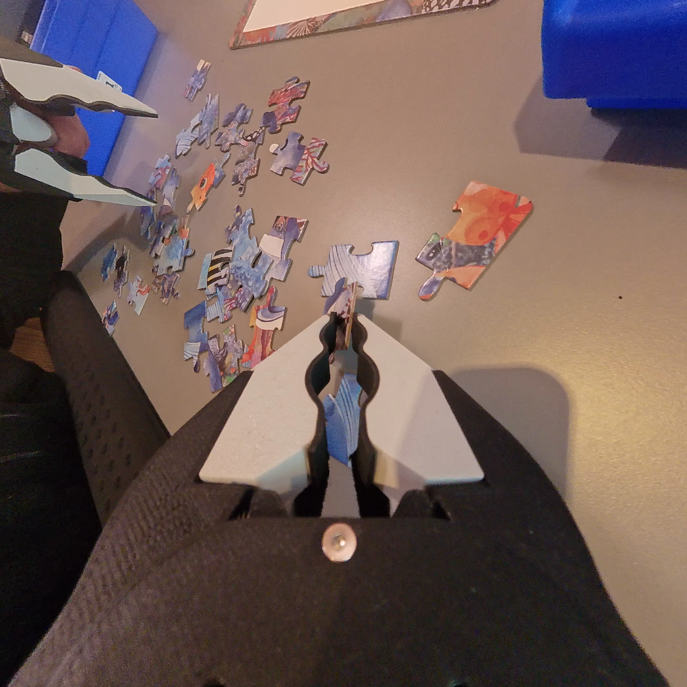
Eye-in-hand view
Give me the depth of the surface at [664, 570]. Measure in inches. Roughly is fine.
4 in
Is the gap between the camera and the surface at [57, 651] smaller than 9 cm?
yes
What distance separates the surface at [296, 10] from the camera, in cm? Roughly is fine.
26 cm
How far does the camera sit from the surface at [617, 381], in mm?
104 mm
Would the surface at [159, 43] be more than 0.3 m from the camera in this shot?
yes
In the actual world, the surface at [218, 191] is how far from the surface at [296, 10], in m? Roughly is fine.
0.17 m
